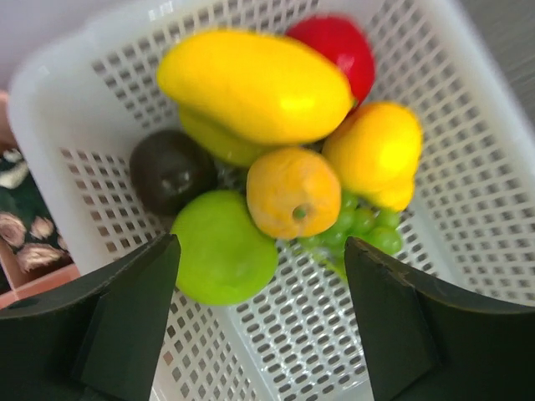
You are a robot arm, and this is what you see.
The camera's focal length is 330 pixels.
Q1. Is the yellow fruit at x=270, y=88 beyond where the jaws end up after a 10 centimeters advance along their pointing direction? Return a boolean.
A1. false

Q2. Do we move right or left to line up with the green fruit at x=229, y=259?
A2. left

Q3. What distance lies between the orange at x=294, y=190 and the tips of the gripper? I need it in centimetres.
A3. 5.0 centimeters

Q4. Would the hand remain short of the green fruit at x=229, y=259 following a 1 centimeter forward move along its axis? Return a boolean.
A4. true

